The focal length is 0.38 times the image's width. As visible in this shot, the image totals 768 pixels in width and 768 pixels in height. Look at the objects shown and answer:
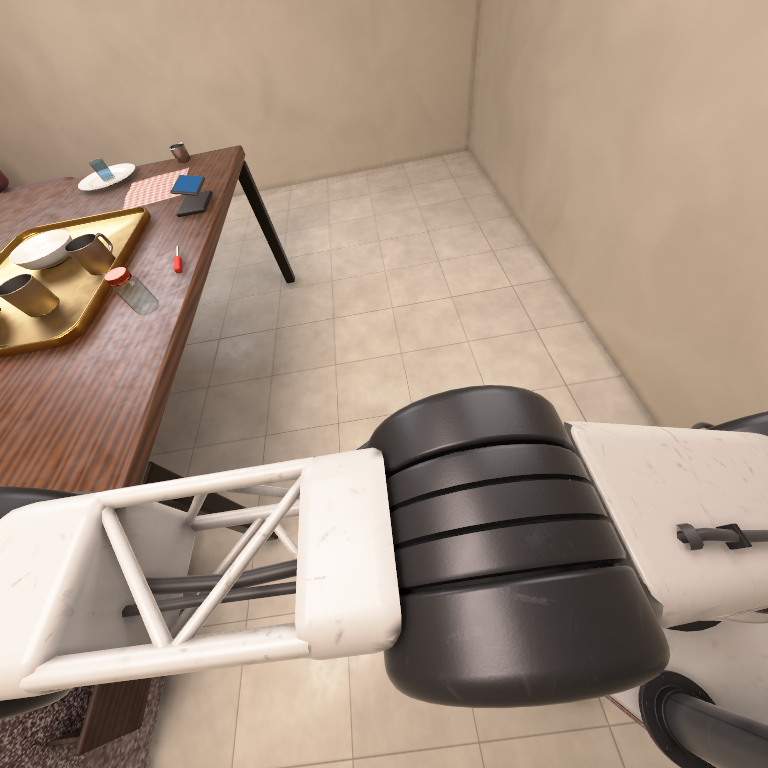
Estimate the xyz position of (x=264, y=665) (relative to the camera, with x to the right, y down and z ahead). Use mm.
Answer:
(-382, 900, 1015)

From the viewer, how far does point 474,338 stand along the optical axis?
1.652 metres

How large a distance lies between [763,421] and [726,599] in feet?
0.717

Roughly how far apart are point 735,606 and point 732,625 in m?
0.441

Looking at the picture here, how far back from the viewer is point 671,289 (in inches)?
43.85

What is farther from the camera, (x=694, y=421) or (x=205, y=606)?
(x=694, y=421)

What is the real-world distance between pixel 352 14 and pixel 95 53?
1753 mm

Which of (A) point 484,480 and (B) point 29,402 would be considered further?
(B) point 29,402

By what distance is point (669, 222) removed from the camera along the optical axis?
3.539 ft

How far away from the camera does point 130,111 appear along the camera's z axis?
239.7 cm

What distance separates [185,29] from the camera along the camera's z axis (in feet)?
6.903

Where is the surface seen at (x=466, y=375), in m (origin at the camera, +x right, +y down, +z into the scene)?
(0.398, -0.041, 1.531)

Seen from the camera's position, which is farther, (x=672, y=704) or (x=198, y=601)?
(x=672, y=704)

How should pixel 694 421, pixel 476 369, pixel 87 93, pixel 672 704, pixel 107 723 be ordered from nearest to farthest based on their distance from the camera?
pixel 672 704 → pixel 107 723 → pixel 694 421 → pixel 476 369 → pixel 87 93

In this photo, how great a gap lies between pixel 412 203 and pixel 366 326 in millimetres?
1323

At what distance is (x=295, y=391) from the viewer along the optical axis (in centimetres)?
160.7

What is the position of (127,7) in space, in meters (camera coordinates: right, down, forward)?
(-1.618, -2.375, 2.003)

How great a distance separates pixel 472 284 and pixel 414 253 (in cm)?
49.0

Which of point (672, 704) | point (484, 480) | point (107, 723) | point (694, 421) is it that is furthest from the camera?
point (694, 421)

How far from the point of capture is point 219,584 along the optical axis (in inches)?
6.41

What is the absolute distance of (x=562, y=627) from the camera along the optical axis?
118 mm

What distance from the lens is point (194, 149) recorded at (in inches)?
103.60

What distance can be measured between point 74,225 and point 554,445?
5.926 ft
